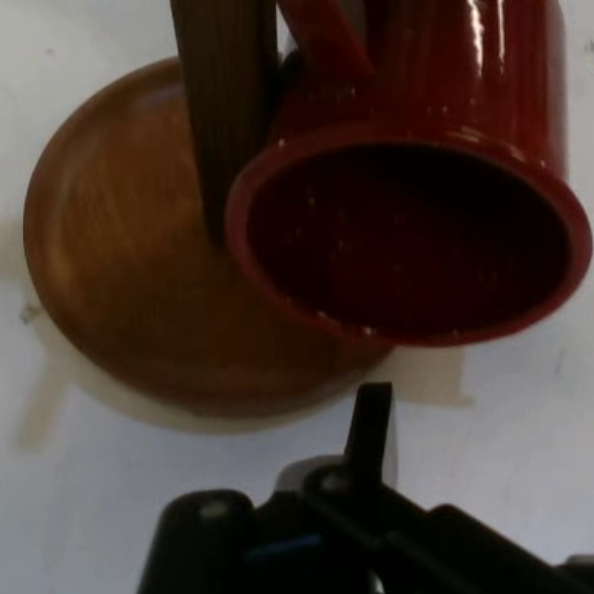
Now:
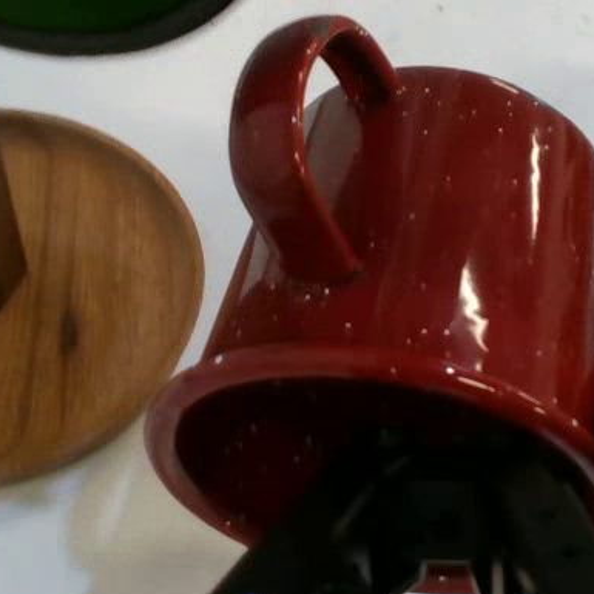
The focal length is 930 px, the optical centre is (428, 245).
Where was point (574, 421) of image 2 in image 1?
moved
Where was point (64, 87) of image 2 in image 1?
hidden
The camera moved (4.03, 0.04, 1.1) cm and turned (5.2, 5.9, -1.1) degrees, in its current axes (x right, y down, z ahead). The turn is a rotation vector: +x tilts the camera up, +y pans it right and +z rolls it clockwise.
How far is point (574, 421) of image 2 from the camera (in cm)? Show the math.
Match in image 1: it moved, so can't triangulate
Depth by eye ≈ 14.0 cm
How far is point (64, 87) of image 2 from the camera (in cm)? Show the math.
Match in image 1: hidden, so can't triangulate
Depth by eye ≈ 39.5 cm
